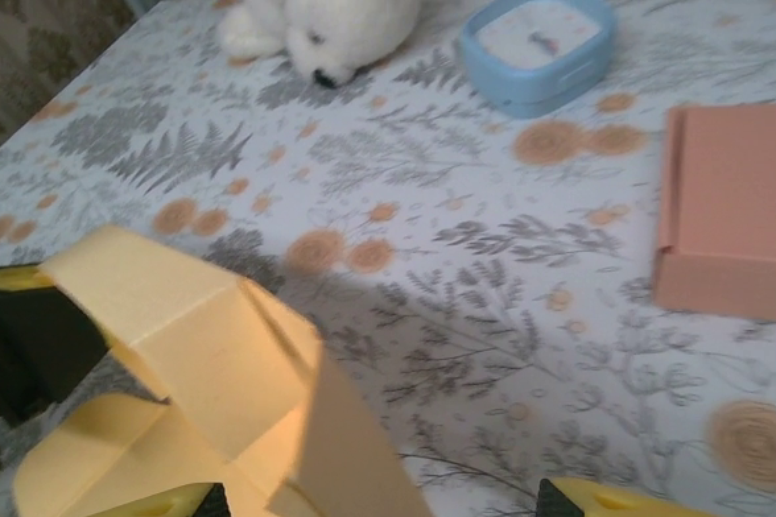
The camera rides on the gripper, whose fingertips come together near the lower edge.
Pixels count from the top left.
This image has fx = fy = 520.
Relative to my gripper, is the paper box located at (726, 245) on the left or the right? right
lateral delta fingertips to the small blue container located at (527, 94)
Use centimeters. right by 10.2 cm
Along the gripper's forward direction, how far do the fingertips have left to the paper box located at (726, 245)? Use centimeters. 13.7 cm
